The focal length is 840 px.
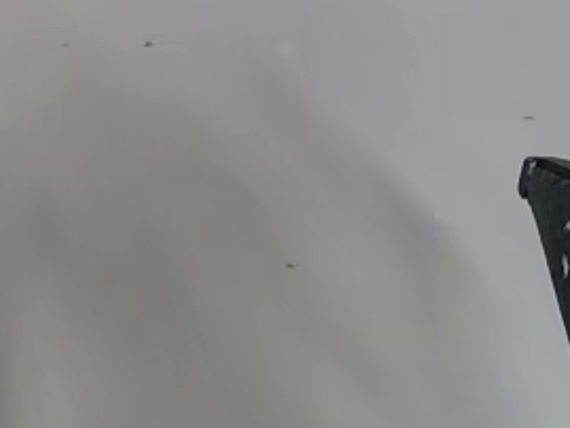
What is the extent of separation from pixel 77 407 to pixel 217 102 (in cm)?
7.4

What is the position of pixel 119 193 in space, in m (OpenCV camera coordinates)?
(-0.036, -0.004, 0.181)

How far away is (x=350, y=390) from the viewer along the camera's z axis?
17.2 centimetres

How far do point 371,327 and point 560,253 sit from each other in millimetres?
77

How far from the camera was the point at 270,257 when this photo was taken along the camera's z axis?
18.0 cm

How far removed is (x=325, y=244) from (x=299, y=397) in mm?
32

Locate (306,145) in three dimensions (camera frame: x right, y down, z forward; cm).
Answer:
(0.4, -1.6, 19.1)

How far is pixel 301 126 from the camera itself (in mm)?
193

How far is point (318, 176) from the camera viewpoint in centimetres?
18.8

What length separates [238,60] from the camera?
19.8 cm

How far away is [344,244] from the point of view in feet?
0.599

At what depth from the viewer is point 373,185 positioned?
0.188m

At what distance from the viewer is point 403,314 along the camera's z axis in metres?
0.178

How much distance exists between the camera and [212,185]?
184mm

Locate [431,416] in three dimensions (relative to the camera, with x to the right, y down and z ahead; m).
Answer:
(0.027, 0.038, 0.170)

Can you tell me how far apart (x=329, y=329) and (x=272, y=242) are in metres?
0.021
